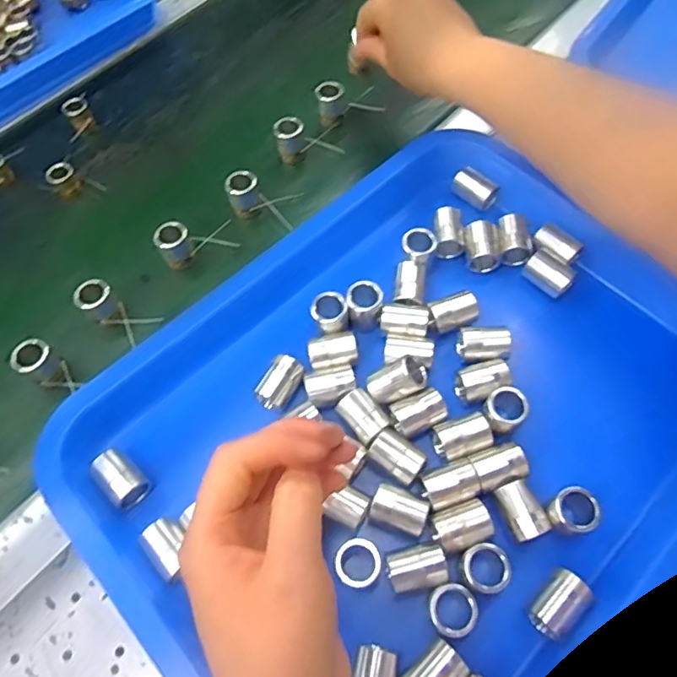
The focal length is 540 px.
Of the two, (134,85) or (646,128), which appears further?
(134,85)

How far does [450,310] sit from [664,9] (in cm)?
41.1

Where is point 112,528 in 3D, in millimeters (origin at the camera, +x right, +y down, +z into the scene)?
(-123, 103, 296)

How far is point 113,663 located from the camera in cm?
28.8

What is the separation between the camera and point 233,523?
0.208 m

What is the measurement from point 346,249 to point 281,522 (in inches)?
10.99

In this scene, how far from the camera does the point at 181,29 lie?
21.85 inches

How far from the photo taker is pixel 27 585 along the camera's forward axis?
12.08 inches

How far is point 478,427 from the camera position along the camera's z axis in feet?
1.040

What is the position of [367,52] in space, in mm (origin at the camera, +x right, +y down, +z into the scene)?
(23, -224, 426)

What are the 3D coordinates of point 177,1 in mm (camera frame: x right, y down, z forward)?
(-168, -353, 569)

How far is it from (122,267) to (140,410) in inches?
4.76

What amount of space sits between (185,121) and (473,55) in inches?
10.49

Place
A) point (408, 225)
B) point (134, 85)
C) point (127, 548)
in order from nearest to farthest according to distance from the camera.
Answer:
point (127, 548)
point (408, 225)
point (134, 85)

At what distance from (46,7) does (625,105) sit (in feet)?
1.824

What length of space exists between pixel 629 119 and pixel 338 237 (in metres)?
0.212

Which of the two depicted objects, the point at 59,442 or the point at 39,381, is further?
the point at 39,381

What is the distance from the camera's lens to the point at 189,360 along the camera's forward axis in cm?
38.5

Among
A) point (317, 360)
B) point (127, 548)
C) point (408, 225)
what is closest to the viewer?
point (127, 548)

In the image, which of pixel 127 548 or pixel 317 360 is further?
pixel 317 360

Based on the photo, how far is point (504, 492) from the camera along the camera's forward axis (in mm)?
306

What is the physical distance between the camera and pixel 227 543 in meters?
0.203

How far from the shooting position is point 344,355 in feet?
1.124
